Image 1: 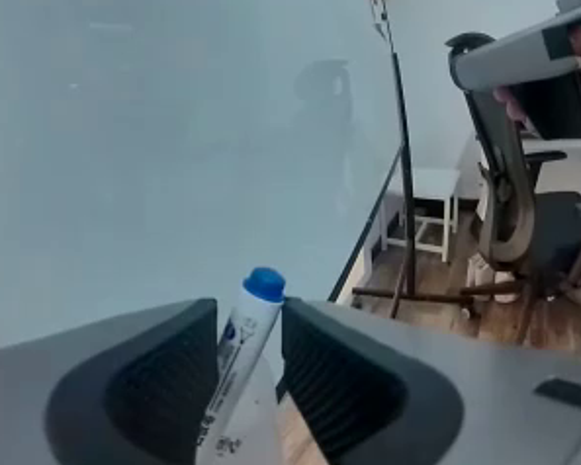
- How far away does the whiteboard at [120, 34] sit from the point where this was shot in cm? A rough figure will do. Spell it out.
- Ten centimetres
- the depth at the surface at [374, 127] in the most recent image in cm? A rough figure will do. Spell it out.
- Fifty-nine centimetres
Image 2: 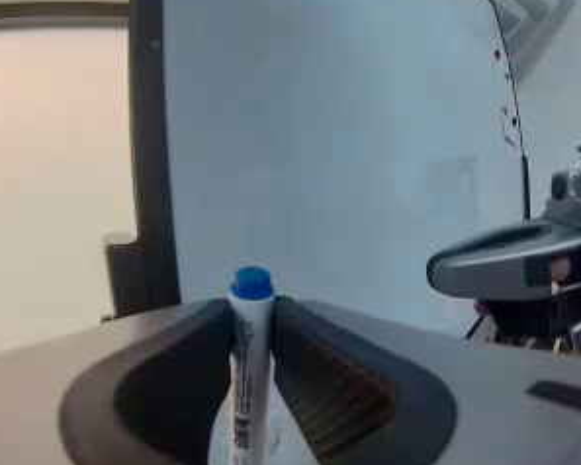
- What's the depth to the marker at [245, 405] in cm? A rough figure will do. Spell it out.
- Twelve centimetres
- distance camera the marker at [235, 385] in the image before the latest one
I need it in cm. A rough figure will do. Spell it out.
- Thirteen centimetres
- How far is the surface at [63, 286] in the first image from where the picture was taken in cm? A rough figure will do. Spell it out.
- Ten centimetres
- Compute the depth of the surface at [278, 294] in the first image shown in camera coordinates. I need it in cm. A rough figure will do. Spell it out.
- Eleven centimetres
